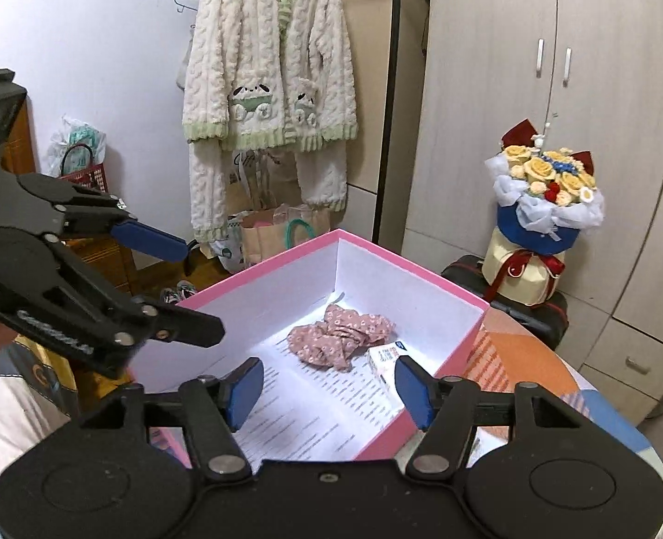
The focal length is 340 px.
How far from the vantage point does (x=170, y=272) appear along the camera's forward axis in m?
1.613

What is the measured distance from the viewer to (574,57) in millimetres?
558

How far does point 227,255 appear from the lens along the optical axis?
136.7 cm

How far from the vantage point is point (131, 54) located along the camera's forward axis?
1023 mm

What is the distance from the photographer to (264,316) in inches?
15.08

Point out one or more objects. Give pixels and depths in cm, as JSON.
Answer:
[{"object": "flower bouquet", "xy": [546, 191], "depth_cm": 54.4}, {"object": "fluffy white robe", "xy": [268, 75], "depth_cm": 85.2}, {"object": "pink box", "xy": [411, 265], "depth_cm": 36.4}, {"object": "crumpled pink floral cloth", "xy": [340, 337], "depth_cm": 35.9}, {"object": "small printed packet", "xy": [386, 358], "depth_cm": 36.2}, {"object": "dark suitcase", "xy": [551, 316], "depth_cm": 70.3}]

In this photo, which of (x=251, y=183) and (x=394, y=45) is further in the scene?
(x=251, y=183)

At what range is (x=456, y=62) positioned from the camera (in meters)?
0.760

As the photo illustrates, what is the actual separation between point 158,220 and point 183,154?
326mm

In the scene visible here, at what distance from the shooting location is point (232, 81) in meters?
0.815

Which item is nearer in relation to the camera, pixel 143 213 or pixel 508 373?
pixel 508 373

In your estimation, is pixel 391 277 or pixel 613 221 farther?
pixel 613 221

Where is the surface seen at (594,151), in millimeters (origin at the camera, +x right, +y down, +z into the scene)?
(642, -298, 629)

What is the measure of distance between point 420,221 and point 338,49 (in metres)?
0.606

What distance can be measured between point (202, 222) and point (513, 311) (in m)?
0.910

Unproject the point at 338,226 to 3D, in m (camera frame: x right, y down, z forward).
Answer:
(0.030, -0.177, 1.412)

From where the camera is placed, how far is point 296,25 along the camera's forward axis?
84.1 cm

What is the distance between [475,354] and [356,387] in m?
0.170
